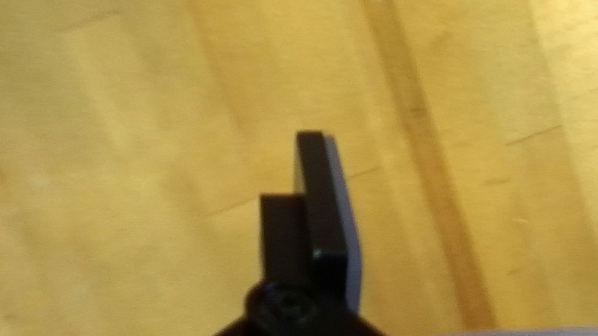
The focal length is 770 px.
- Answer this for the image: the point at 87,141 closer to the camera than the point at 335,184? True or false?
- False.
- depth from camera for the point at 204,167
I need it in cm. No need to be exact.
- It's about 36 cm away.
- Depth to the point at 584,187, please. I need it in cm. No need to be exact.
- 38 cm from the camera.
